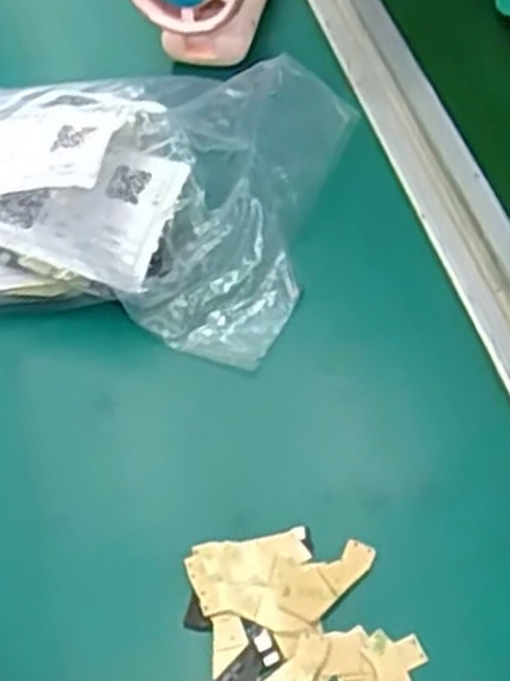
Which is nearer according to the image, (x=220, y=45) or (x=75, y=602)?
(x=75, y=602)

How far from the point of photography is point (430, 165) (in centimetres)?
45.0

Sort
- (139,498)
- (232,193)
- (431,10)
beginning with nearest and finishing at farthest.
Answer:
(139,498), (232,193), (431,10)

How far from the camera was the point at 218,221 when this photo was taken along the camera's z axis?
1.316ft

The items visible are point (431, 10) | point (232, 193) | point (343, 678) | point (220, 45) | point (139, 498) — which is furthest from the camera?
point (431, 10)

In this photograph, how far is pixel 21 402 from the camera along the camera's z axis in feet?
1.295

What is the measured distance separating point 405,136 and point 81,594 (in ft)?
0.850

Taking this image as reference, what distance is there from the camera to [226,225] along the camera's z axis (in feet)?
1.318

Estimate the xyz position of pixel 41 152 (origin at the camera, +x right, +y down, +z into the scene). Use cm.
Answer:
(-8.3, -7.3, 38.1)

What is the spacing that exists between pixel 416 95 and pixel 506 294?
127 mm

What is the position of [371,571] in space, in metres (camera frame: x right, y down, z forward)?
(0.041, 0.080, 0.335)

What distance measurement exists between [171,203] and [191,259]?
0.081ft

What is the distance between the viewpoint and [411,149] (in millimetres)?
456

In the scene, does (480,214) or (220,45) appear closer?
(480,214)

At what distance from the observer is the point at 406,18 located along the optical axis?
1.917 feet

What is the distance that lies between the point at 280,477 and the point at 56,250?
132mm

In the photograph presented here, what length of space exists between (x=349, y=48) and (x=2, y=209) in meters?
0.209

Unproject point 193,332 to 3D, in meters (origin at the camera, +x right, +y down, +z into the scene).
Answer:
(-0.025, -0.003, 0.398)

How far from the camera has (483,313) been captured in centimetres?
40.0

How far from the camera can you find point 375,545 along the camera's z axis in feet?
1.118

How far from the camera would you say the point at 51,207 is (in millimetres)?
402

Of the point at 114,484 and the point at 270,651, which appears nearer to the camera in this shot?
the point at 270,651

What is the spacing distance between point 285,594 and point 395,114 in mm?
250
